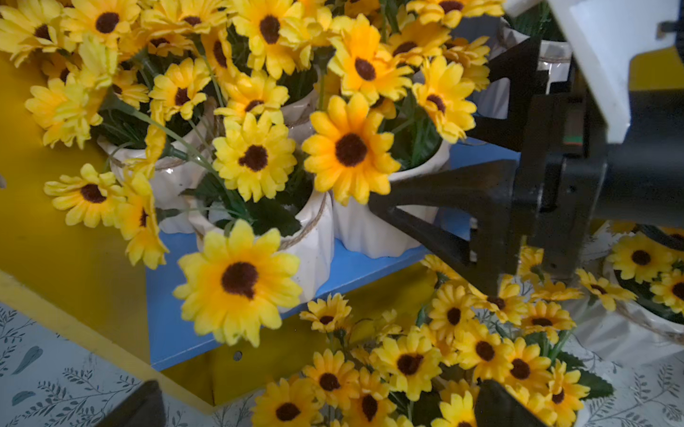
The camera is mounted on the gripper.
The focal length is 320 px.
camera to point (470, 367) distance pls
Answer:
22.0 cm
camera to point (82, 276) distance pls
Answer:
15.5 cm
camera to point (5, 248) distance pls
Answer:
11.2 cm
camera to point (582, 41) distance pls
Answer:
11.6 cm
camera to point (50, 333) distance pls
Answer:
34.9 cm
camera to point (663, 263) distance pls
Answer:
26.8 cm
